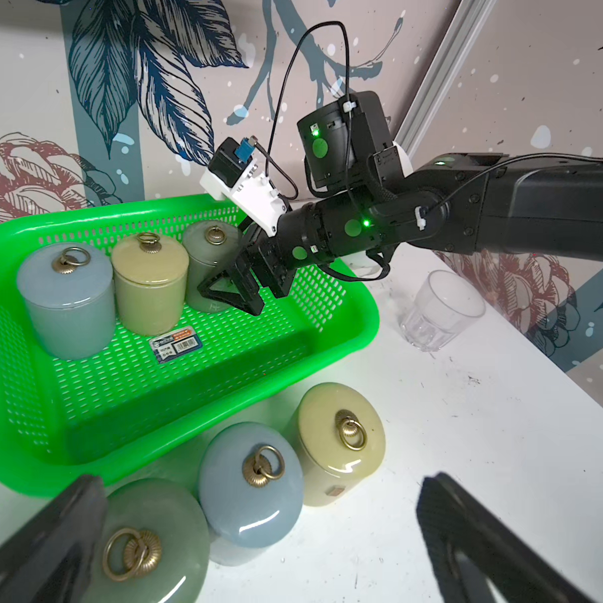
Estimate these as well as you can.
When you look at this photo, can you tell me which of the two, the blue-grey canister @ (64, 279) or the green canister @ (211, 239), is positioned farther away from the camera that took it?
The green canister.
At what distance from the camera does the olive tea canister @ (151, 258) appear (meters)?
0.350 meters.
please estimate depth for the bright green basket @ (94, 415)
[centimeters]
32.9 centimeters.
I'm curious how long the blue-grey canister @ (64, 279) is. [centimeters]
11.1 centimeters.
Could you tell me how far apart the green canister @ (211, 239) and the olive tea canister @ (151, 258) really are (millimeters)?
73 millimeters.
